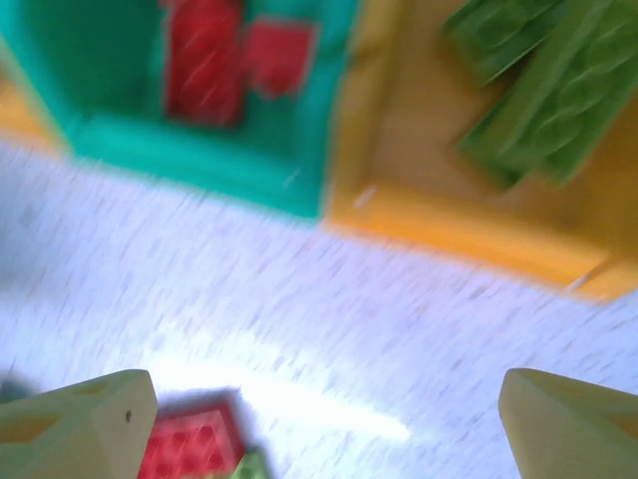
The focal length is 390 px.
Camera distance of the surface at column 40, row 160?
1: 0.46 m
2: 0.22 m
2
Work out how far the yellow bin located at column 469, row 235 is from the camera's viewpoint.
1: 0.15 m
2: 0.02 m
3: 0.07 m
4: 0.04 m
1
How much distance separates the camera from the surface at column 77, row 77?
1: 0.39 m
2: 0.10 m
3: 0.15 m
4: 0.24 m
3
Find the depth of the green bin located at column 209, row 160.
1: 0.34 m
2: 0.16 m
2
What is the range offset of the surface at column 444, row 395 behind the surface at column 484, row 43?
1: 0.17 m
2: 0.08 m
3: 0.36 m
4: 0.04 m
4
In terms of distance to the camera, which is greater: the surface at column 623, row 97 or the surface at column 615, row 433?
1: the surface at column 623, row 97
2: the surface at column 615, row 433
1
